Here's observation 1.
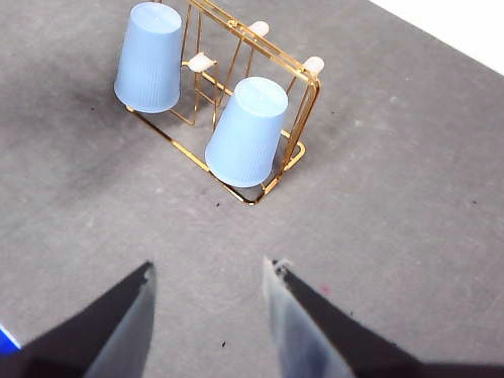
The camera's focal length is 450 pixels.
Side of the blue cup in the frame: left.
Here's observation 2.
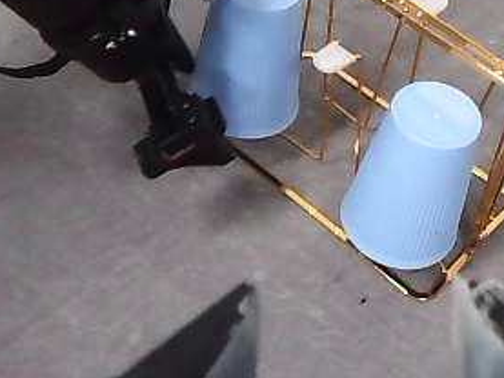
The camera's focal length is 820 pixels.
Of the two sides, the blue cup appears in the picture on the right.
